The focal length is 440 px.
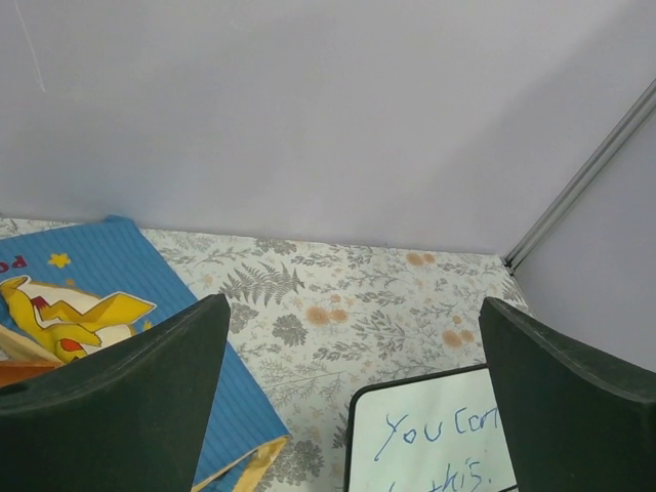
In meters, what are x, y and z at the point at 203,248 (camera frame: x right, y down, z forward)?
(-0.216, 0.005, 0.793)

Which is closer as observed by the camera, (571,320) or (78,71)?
(78,71)

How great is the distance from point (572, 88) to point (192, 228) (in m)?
0.719

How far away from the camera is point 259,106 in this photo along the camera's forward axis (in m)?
0.659

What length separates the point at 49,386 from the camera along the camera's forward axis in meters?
0.077

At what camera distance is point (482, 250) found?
1.034 metres

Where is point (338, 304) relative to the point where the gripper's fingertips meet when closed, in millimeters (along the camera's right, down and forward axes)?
(11, 86, 645)

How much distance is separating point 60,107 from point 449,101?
0.565 metres

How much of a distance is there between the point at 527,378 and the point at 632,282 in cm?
87.4

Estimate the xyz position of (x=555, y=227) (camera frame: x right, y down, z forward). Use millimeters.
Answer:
(523, -44, 973)

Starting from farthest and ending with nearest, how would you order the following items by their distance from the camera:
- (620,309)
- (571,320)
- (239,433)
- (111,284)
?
(571,320), (620,309), (111,284), (239,433)

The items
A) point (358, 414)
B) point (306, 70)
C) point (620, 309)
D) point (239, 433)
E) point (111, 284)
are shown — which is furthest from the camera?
point (620, 309)

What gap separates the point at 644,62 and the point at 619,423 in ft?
2.966

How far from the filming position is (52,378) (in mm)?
83

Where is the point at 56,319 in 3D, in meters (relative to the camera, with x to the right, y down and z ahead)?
(-0.356, 0.097, 0.605)

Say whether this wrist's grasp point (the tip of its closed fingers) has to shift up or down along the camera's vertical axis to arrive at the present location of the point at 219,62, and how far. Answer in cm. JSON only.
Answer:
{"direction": "up", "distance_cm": 26.7}

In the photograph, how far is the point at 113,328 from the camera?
624 mm

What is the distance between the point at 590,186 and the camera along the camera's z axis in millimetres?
892

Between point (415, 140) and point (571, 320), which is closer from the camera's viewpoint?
point (415, 140)

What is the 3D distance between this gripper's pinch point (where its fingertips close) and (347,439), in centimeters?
37.9

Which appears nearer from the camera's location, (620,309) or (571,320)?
(620,309)

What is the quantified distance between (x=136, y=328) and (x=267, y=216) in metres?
0.297

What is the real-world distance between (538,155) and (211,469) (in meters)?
0.777

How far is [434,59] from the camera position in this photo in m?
0.656

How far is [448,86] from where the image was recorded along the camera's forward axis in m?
0.693

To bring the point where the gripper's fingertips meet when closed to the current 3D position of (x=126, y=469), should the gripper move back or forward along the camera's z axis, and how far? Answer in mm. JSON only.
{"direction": "back", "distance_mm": 62}

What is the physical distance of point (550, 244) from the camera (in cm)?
98.2
